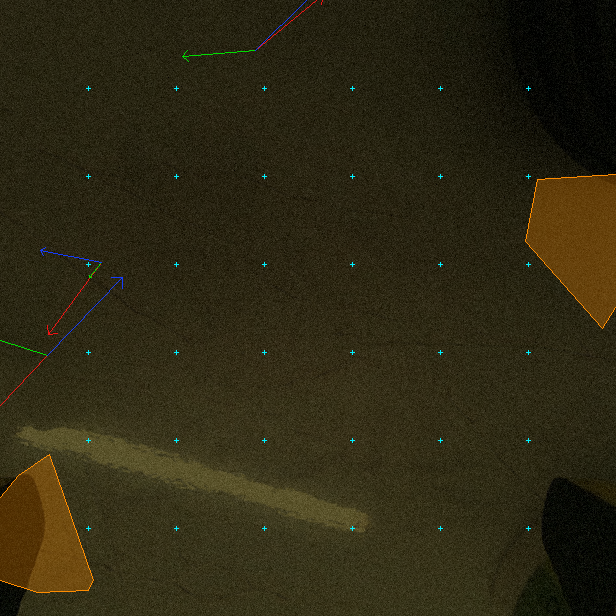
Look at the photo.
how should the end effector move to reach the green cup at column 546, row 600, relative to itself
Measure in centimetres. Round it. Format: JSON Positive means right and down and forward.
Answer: {"right_cm": 7, "down_cm": 7, "forward_cm": 3}
